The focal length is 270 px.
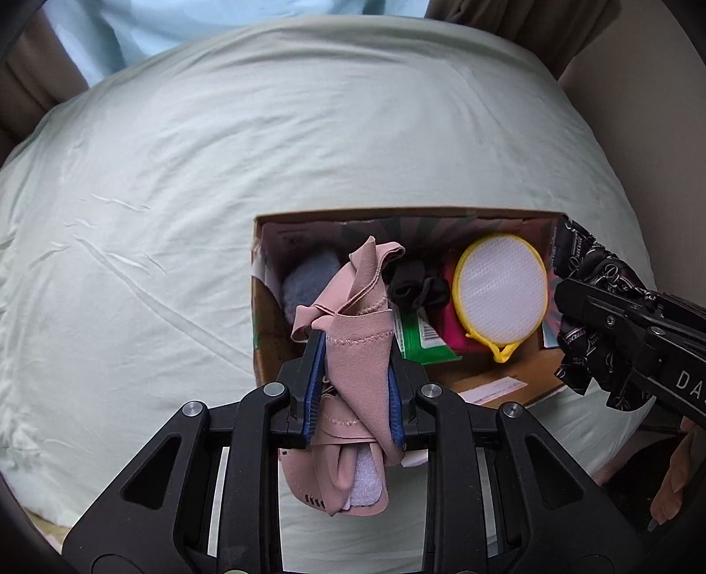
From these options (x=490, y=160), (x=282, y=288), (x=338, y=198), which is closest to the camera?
(x=282, y=288)

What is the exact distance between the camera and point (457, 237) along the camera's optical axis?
233mm

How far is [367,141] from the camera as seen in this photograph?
0.334 meters

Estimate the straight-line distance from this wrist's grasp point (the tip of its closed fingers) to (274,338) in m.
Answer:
0.079

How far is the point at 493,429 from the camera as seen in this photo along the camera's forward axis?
0.062m

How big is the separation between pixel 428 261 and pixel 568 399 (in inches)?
11.70

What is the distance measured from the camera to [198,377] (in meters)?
0.237

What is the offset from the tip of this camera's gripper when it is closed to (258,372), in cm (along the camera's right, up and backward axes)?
(-5.8, -2.8, -2.6)

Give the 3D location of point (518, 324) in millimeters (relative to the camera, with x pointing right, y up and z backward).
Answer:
(146, -45, -202)

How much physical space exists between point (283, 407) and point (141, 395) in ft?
0.931

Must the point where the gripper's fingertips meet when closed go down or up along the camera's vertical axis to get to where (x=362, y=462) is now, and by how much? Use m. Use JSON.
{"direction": "down", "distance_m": 0.035}

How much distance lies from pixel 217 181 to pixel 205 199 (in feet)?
0.092

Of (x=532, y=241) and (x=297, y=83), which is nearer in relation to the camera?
(x=532, y=241)

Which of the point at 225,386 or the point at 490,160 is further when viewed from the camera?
the point at 490,160

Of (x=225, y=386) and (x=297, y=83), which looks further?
(x=297, y=83)

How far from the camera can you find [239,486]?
0.041 meters

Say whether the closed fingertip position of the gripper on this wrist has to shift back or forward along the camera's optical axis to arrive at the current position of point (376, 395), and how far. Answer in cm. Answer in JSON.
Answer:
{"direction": "back", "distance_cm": 4.4}

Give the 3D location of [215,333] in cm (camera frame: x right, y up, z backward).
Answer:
(-14.2, -6.2, -25.2)

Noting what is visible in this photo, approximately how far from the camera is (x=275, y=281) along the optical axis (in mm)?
204

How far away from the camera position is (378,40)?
391mm

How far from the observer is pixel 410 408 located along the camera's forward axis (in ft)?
0.240

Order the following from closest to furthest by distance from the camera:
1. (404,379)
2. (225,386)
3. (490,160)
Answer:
(404,379), (225,386), (490,160)

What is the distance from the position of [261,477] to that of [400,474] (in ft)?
0.847

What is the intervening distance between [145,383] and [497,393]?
1.202ft

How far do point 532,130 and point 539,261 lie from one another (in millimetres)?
372

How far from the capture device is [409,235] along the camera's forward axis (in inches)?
8.86

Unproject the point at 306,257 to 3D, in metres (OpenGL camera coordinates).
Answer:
(-0.036, 0.013, -0.221)
